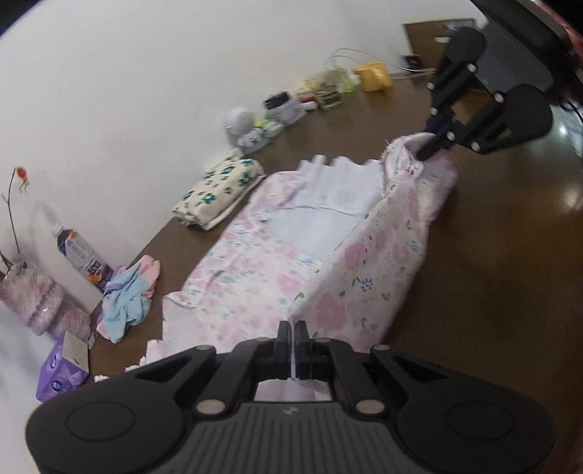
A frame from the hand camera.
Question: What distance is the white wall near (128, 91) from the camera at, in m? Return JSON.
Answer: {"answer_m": 0.478}

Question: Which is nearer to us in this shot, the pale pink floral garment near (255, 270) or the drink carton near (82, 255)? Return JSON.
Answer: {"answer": "pale pink floral garment"}

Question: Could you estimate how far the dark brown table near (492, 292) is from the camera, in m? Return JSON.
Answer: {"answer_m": 0.183}

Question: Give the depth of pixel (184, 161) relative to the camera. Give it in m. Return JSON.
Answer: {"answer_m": 0.642}

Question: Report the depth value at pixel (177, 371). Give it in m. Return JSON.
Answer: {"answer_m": 0.079}

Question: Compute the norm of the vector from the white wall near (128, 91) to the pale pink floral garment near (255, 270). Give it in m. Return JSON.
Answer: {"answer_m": 0.581}

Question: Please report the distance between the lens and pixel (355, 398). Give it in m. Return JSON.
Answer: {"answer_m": 0.063}

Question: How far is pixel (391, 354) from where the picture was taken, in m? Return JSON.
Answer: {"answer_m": 0.087}

